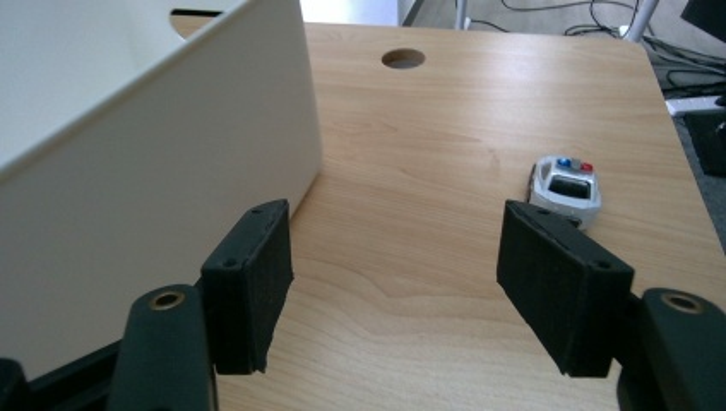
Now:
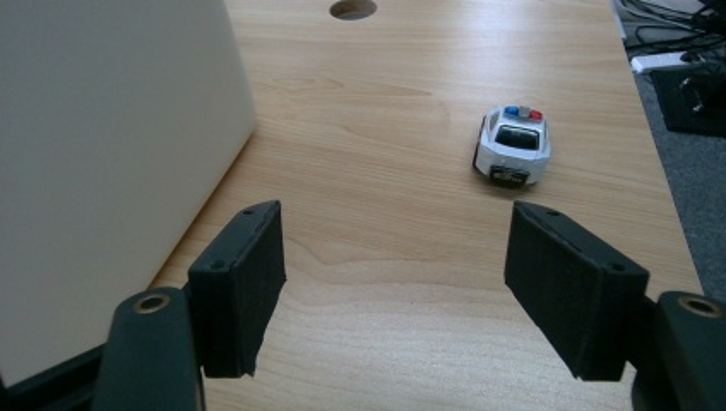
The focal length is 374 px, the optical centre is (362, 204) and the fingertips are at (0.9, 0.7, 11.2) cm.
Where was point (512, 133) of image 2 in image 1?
[564, 183]
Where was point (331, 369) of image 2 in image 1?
[400, 396]
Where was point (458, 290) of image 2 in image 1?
[515, 327]
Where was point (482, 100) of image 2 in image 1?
[529, 148]
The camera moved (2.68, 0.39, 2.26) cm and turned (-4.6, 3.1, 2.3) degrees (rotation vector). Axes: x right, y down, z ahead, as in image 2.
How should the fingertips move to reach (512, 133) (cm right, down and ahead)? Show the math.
Match in image 1: (564, 183)
Lens distortion: small
Corrected for the turn = (564, 183) rotated by (4.6, -3.1, -2.3) degrees = (539, 146)
Disparity in x = 539 - 512 = 27 px
Pixels from centre = 539 - 362 = 177 px
Depth = (focal length * move right - pixels from centre * move ahead) / disparity = (374 * 2.68 - 177 * 2.26) / 27 = (1002.32 - 400.02) / 27 = 602.3 / 27 = 22.3 cm
Right of the camera = (x - centre x) * depth / focal length = (512 - 362) * 22.3 / 374 = 8.9 cm
Down from the camera = (y - centre y) * depth / focal length = (133 - 204) * 22.3 / 374 = -4.2 cm
Offset = (right, down, depth) - fingertips = (8.9, -4.2, 22.3) - (0.9, 0.7, 11.2) = (8.0, -4.9, 11.1) cm
Between the fingers? no
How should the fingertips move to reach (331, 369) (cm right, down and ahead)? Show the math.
Match in image 1: (400, 396)
Lens distortion: small
Corrected for the turn = (400, 396) rotated by (4.6, -3.1, -2.3) degrees = (385, 358)
Disparity in x = 385 - 331 = 54 px
Pixels from centre = 385 - 362 = 23 px
Depth = (focal length * move right - pixels from centre * move ahead) / disparity = (374 * 2.68 - 23 * 2.26) / 54 = (1002.32 - 51.98) / 54 = 950.34 / 54 = 17.6 cm
Right of the camera = (x - centre x) * depth / focal length = (331 - 362) * 17.6 / 374 = -1.5 cm
Down from the camera = (y - centre y) * depth / focal length = (369 - 204) * 17.6 / 374 = 7.8 cm
Offset = (right, down, depth) - fingertips = (-1.5, 7.8, 17.6) - (0.9, 0.7, 11.2) = (-2.4, 7.1, 6.4) cm
Between the fingers? no
